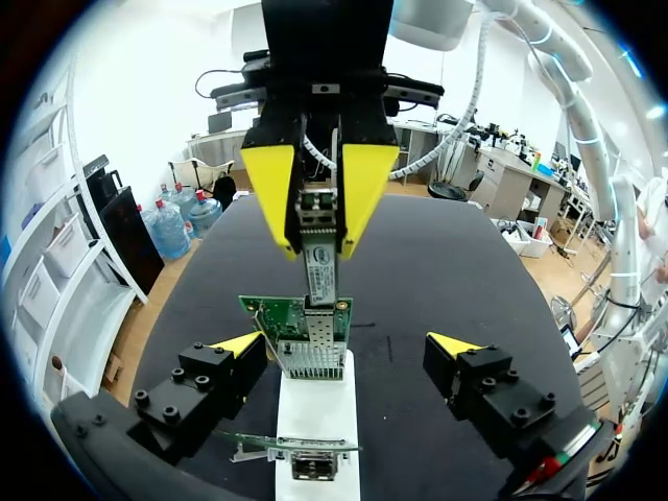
Depth difference? point (424, 387) vs. the slim silver optical module at pixel (323, 260). In centimeters, please. Leave out the unit.
11.8
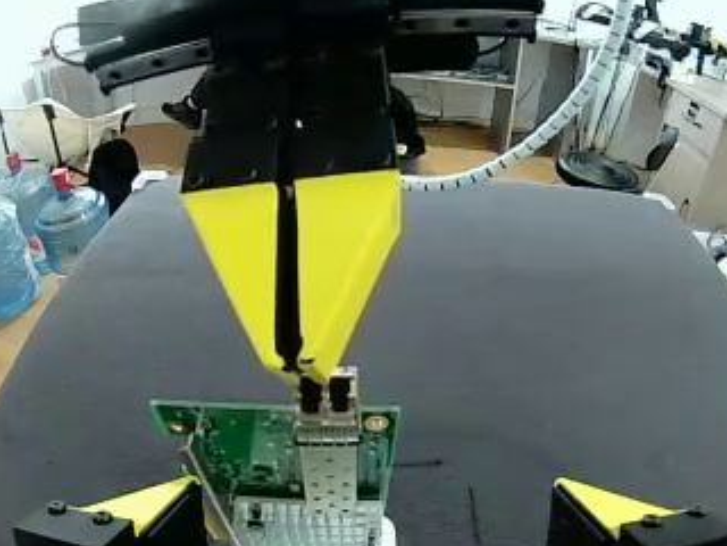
Depth difference? point (416, 237) vs. point (303, 144). In centimeters, please. Leave out the unit.
34.7
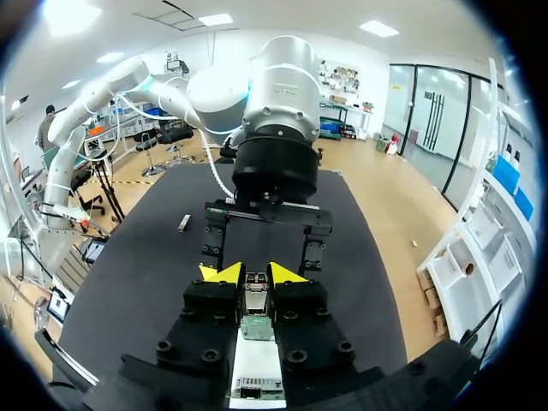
Depth difference? point (366, 75) vs. point (324, 304). In centimeters, please. Leave out the unit.
277.1
